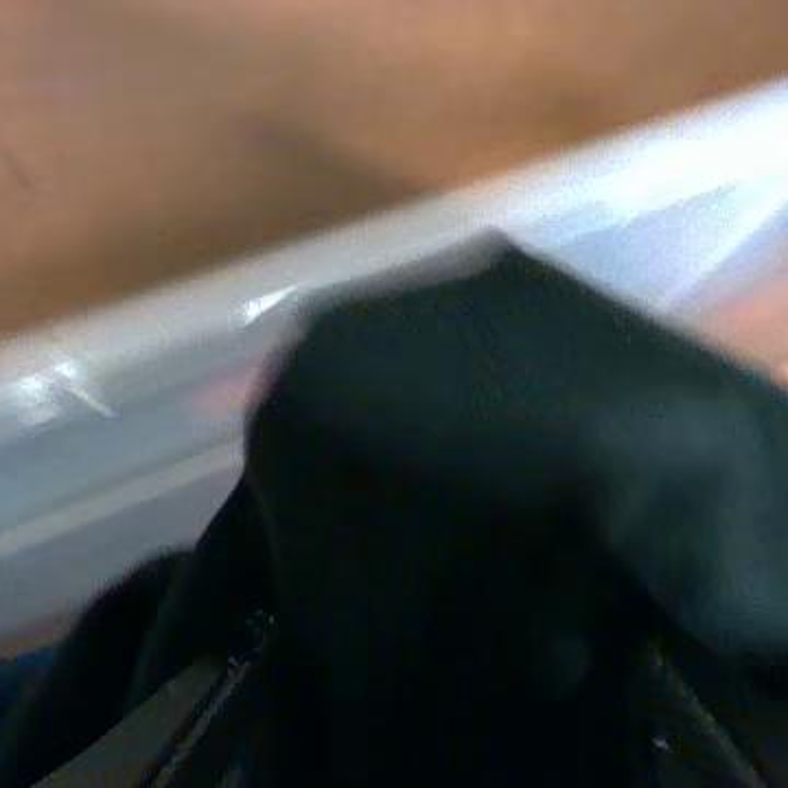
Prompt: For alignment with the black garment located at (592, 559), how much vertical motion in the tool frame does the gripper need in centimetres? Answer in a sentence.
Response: In the wrist view, the vertical jog that puts the tool tip in line with the black garment located at (592, 559) is 1.4 cm up.

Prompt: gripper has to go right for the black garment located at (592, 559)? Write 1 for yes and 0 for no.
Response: 1

